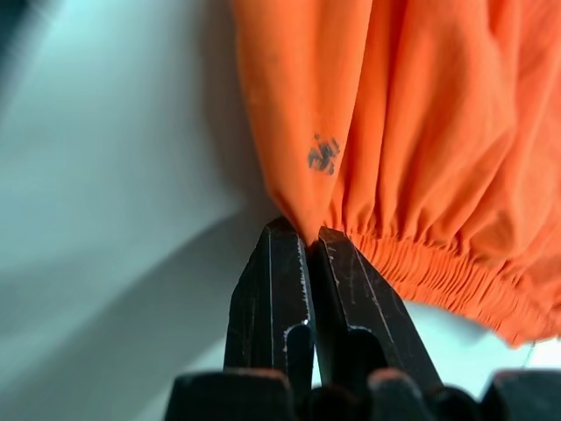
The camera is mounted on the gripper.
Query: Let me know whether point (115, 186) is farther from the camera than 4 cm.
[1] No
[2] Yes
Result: 2
